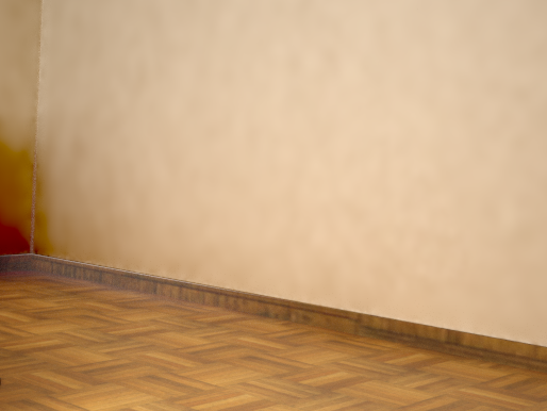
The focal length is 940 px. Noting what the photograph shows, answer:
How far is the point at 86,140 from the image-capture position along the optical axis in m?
5.48

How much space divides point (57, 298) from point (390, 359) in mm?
1857

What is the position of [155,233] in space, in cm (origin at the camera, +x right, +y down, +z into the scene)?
(-64, 15, 509)

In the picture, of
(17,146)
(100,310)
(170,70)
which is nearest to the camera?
(100,310)

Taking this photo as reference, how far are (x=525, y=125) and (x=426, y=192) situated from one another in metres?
0.51

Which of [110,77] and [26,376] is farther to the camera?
[110,77]

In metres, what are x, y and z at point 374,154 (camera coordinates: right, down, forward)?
(0.44, -0.22, 4.17)

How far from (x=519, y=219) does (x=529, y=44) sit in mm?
682

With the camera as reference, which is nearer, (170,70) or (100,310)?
(100,310)

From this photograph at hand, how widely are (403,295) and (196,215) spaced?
4.23ft

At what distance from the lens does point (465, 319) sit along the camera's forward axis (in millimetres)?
3899

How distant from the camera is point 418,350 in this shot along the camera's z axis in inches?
156

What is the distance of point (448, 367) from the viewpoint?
3677 millimetres

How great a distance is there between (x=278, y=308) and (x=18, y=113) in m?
2.23

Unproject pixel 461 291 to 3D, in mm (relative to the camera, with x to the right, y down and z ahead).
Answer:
(757, 343, 3909)

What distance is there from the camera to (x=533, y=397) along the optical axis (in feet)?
10.8

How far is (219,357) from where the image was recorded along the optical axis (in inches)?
143

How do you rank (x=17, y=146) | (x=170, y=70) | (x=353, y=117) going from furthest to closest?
(x=17, y=146)
(x=170, y=70)
(x=353, y=117)

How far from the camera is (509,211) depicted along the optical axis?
376 cm

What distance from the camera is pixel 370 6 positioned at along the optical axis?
164 inches

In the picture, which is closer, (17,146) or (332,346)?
(332,346)

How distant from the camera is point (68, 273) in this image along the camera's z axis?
18.3 feet

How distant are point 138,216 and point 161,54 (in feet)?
2.96
